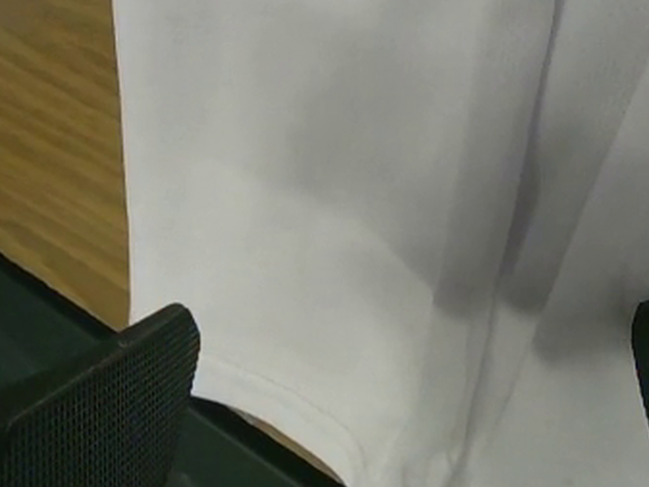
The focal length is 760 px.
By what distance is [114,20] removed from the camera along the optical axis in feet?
0.682

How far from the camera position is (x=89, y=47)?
0.220 metres

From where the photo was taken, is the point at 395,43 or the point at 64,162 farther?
the point at 64,162

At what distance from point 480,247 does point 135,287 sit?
12.6 centimetres

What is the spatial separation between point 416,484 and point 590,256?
80mm

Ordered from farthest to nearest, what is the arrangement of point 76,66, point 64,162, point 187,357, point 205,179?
1. point 64,162
2. point 76,66
3. point 205,179
4. point 187,357

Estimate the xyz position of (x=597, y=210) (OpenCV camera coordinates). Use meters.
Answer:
(0.051, -0.006, 0.136)

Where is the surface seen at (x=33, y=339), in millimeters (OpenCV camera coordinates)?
(-117, 39, 330)

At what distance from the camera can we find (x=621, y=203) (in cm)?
13.2

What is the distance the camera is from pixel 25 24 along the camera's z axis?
0.766ft

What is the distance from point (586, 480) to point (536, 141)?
0.080m

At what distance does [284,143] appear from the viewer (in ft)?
0.590

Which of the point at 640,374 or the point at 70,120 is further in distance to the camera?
the point at 70,120

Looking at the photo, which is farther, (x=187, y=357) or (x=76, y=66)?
(x=76, y=66)

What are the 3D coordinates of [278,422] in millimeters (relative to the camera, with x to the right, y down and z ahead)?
(-13, 51, 222)

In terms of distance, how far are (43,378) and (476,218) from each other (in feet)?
0.273

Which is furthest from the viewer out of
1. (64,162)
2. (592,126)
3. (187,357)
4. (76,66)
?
(64,162)

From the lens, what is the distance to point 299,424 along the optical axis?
0.712ft

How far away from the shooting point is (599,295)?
0.143m

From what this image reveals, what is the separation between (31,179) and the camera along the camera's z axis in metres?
0.274

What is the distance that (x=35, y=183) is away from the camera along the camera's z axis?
0.896ft

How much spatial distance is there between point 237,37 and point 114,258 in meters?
0.115

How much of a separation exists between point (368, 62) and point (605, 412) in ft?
0.290
